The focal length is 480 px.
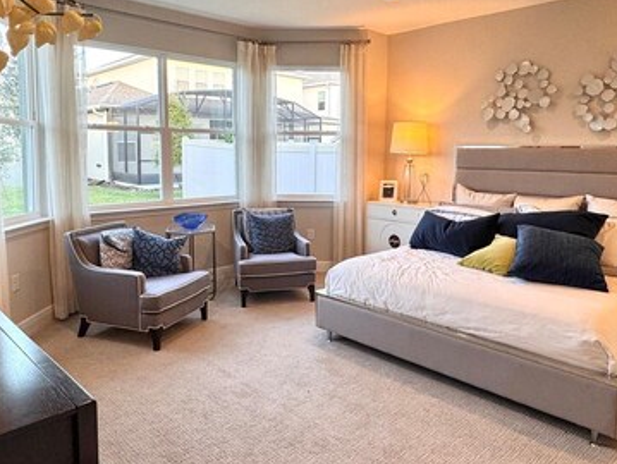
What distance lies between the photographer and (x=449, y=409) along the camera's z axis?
2718mm

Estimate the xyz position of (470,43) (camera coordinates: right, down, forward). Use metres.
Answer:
(1.54, -1.80, 4.39)

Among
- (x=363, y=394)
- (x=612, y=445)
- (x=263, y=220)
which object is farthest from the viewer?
(x=263, y=220)

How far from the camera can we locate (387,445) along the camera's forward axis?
2418 mm

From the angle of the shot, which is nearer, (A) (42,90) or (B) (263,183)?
(A) (42,90)

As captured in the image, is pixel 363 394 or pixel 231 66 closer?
pixel 363 394

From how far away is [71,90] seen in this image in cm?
365

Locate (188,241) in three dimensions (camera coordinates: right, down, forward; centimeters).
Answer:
(-106, 6, 433)

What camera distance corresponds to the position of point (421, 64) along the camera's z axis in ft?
15.8

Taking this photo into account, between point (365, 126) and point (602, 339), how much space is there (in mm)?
3172

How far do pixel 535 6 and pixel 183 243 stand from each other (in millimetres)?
3573

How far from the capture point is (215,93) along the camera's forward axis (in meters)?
4.82

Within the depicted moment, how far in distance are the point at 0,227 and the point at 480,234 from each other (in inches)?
125

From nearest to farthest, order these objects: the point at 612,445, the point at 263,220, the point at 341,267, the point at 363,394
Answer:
the point at 612,445 < the point at 363,394 < the point at 341,267 < the point at 263,220

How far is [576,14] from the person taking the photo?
3702mm

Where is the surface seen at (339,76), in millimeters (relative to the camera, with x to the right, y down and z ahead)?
(329, -1665, 4958)

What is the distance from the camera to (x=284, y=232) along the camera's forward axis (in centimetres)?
456

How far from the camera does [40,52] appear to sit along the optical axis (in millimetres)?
3481

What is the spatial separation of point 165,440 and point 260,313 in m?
1.72

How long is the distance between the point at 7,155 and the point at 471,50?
13.1 ft

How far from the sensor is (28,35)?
85 centimetres

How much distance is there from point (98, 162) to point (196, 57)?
1.34m

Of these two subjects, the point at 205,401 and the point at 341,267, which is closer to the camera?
the point at 205,401
